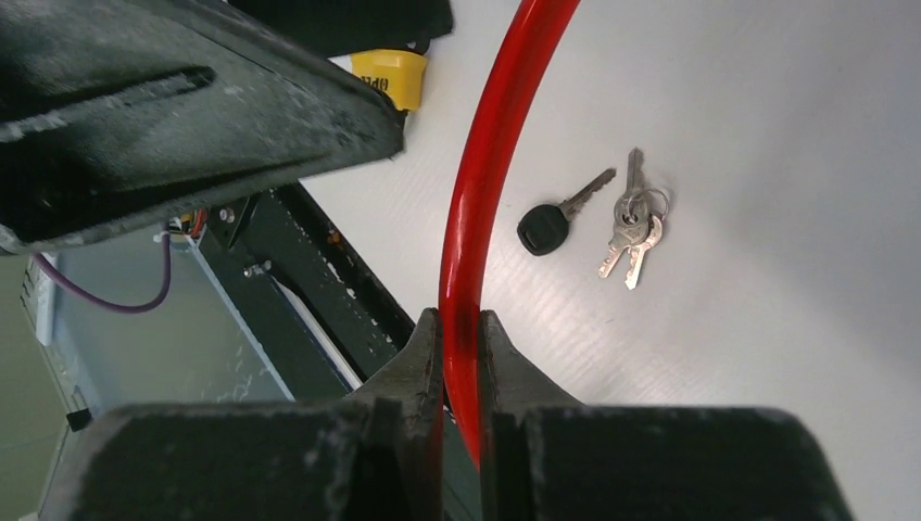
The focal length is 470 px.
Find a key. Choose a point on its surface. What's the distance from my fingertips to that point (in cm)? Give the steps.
Where the fingertips would meet: at (462, 317), depth ~ 14.9 cm
Key: at (638, 250), depth ~ 23.8 cm
Forward = object depth - fingertip depth = 23.8 - 14.9 = 8.9 cm
Right of the fingertips ~ 8.9 cm
Down from the fingertips ~ -2.4 cm
Straight-line distance = sqrt(forward**2 + right**2 + down**2) = sqrt(8.9**2 + 8.9**2 + (-2.4)**2) = 12.8 cm
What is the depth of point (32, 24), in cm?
7.9
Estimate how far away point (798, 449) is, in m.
0.032
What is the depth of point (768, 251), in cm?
21.0
